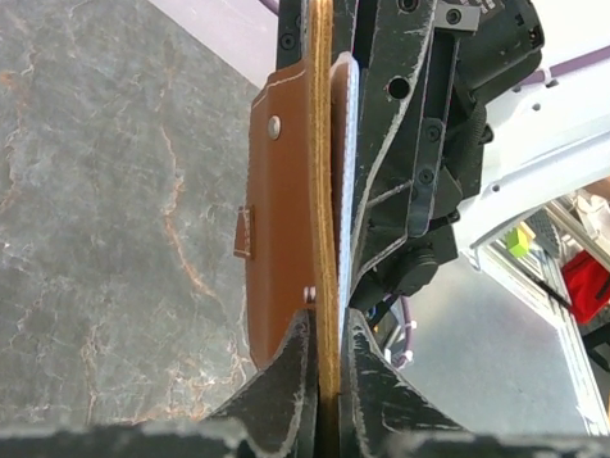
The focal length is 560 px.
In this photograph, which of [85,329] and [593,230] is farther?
[593,230]

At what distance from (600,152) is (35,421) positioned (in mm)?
411

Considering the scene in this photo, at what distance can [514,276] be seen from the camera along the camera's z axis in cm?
88.6

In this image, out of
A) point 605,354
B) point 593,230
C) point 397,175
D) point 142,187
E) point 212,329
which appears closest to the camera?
point 397,175

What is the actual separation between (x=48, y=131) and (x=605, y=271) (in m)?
1.380

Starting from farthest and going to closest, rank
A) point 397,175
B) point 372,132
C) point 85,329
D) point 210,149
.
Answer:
point 210,149 → point 85,329 → point 397,175 → point 372,132

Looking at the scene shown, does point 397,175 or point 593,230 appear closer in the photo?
point 397,175

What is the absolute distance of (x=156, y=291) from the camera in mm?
402

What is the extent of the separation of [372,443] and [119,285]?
346mm

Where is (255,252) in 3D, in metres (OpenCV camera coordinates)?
(-0.013, 0.006, 0.154)

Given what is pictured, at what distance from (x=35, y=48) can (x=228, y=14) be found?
0.869 feet

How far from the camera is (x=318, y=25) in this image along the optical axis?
10.1cm

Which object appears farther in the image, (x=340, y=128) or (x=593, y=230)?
(x=593, y=230)

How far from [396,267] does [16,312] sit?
268 mm

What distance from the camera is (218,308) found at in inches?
16.96

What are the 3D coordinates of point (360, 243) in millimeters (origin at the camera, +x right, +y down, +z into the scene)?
(20, 5, 199)

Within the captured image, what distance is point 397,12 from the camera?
20.3 centimetres

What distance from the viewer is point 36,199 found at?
15.10 inches

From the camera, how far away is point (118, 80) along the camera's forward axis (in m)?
0.519

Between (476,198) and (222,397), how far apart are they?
236 mm

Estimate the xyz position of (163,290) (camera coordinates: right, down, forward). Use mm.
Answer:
(-102, 45, 407)

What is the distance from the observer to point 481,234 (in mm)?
436

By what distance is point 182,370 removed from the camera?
14.82 inches
